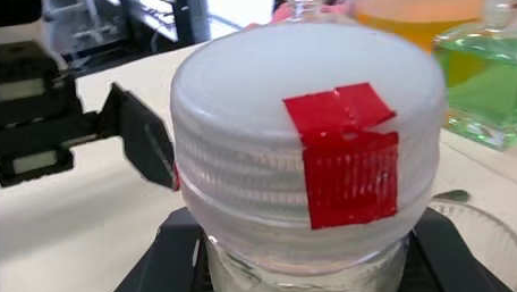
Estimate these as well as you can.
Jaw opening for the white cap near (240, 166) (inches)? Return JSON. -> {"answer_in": 1.4}
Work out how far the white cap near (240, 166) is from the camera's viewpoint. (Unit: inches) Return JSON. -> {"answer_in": 2.2}
